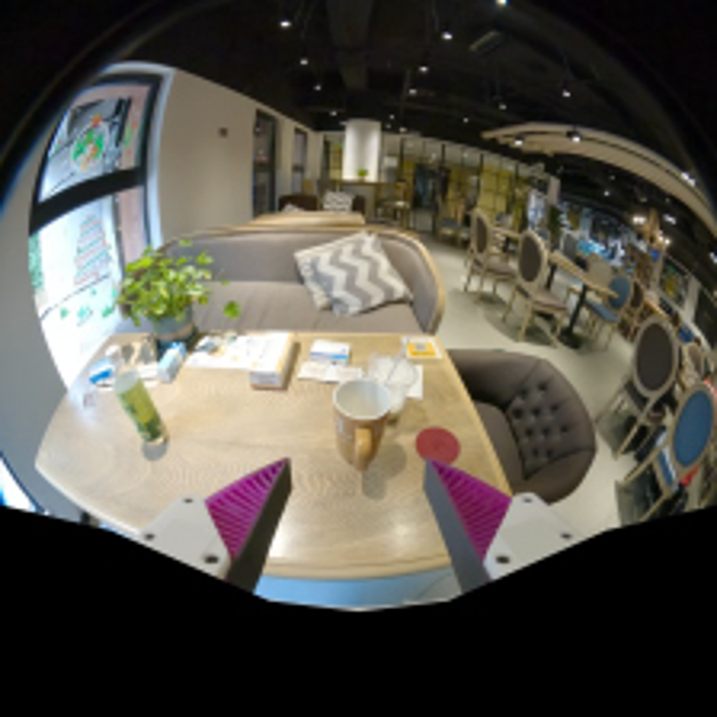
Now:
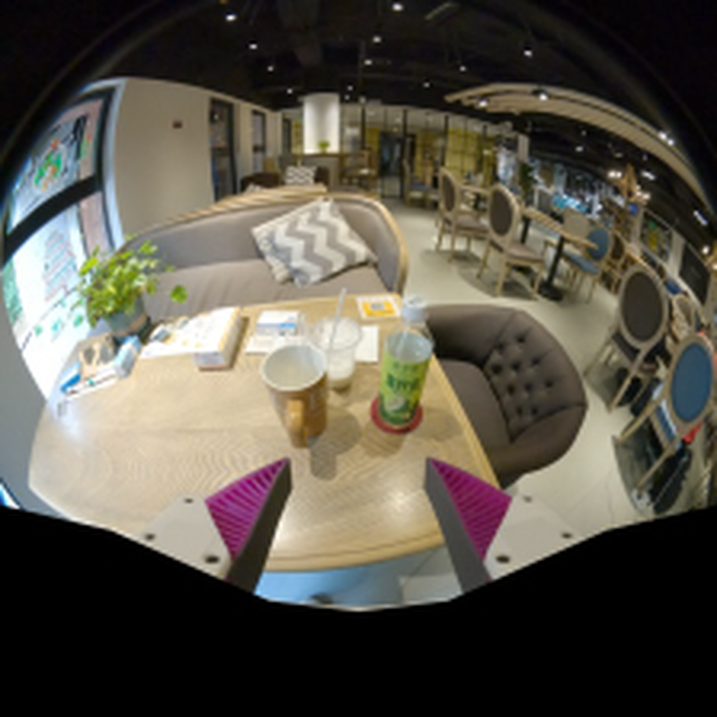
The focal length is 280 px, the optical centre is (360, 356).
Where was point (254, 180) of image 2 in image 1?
[292, 200]
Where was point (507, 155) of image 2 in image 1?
[537, 196]
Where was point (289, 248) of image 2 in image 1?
[331, 277]
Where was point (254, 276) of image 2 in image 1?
[294, 300]
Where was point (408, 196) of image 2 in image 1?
[439, 233]
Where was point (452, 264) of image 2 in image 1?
[479, 305]
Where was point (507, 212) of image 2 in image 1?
[536, 259]
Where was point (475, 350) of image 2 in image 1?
[499, 394]
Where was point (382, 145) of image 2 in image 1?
[416, 177]
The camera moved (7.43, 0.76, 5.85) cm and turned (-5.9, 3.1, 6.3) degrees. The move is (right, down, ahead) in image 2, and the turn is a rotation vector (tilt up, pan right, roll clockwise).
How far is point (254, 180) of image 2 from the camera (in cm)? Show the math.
Same point in image 1: (292, 200)
Lens distortion: too large to triangulate
Depth by eye ≈ 317.4 cm
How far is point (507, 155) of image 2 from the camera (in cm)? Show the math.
Same point in image 1: (537, 196)
Lens distortion: too large to triangulate
Depth by eye ≈ 453.5 cm
